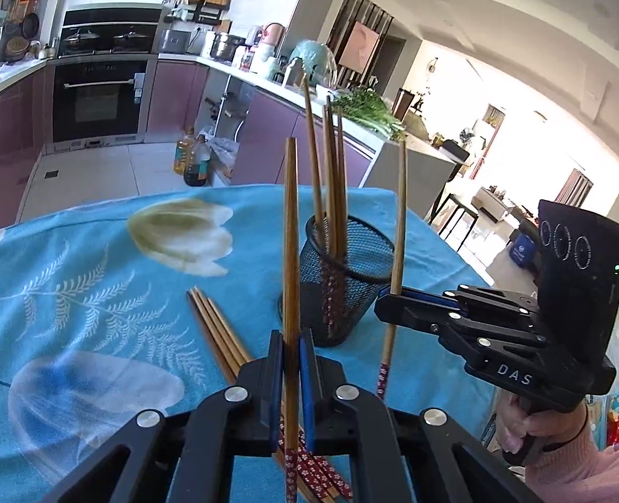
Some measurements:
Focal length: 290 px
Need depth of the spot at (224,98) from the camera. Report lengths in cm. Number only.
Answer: 151.6
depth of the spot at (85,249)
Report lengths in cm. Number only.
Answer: 21.5
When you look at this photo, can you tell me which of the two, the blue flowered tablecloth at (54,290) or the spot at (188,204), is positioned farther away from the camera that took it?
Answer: spot at (188,204)
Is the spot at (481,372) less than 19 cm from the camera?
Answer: Yes.
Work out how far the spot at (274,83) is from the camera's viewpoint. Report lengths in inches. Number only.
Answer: 43.1
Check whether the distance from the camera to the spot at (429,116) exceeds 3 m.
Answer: Yes.
